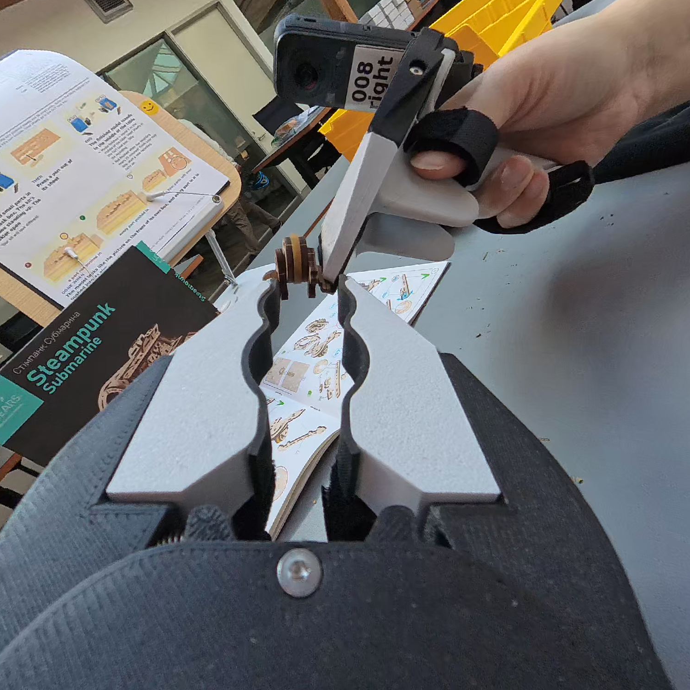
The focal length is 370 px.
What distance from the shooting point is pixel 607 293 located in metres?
0.20

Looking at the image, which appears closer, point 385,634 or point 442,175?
point 385,634

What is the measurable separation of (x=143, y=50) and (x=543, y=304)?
5401mm

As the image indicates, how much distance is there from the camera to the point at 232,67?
435.8 centimetres

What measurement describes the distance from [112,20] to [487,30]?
489.6 cm

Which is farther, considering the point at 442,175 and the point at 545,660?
the point at 442,175

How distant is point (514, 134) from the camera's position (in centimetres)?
19.5

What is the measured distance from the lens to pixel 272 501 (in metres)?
0.24

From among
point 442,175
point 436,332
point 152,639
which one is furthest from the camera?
point 436,332

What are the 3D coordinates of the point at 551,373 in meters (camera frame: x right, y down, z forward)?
(0.098, 0.012, 0.192)

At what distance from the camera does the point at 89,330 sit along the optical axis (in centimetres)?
30.4

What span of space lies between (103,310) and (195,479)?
1.035 ft

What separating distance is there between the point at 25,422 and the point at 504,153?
385mm

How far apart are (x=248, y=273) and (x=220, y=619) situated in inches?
25.90

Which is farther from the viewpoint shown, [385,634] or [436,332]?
[436,332]

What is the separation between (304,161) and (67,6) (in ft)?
10.57

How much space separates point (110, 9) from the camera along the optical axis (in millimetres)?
3363

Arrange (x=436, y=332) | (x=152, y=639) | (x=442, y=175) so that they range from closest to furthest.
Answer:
(x=152, y=639) < (x=442, y=175) < (x=436, y=332)

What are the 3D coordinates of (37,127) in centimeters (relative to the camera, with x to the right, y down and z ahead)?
(-40.9, -29.0, 43.0)

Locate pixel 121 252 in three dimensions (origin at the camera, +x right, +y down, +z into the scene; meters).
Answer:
(-0.294, -0.124, 0.450)

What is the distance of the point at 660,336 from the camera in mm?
173

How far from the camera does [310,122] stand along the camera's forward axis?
217.1cm

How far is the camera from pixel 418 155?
161mm
